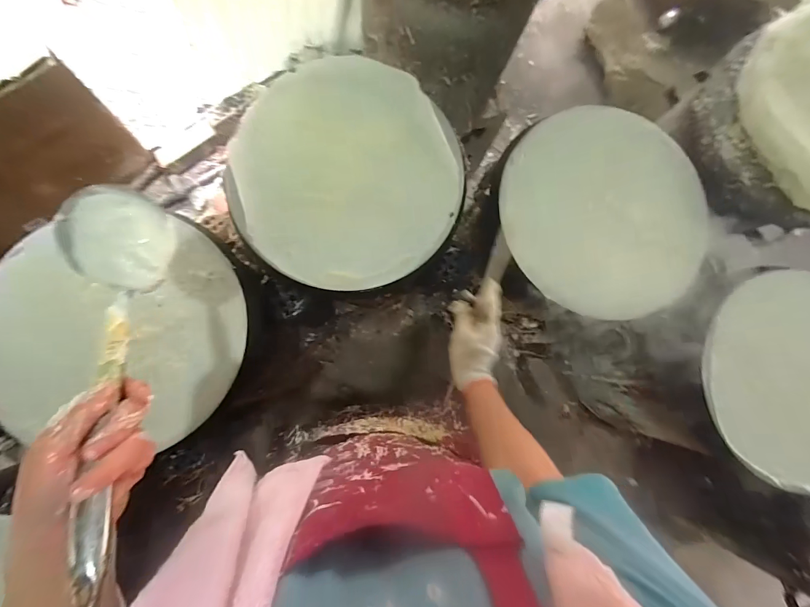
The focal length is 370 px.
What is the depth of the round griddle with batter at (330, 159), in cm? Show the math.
Opposite edges: (224, 173), (464, 173)
Real size: about 40.1 cm
Size in the image = 464 - 224 = 240 px
Depth = focal length * real size / size in the image = 370 * 40.1 / 240 = 61.8 cm
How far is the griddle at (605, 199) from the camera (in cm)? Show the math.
Opposite edges: (604, 105), (604, 319)
Real size: about 38.0 cm
Size in the image = 319 - 105 = 214 px
Depth = focal length * real size / size in the image = 370 * 38.0 / 214 = 65.7 cm
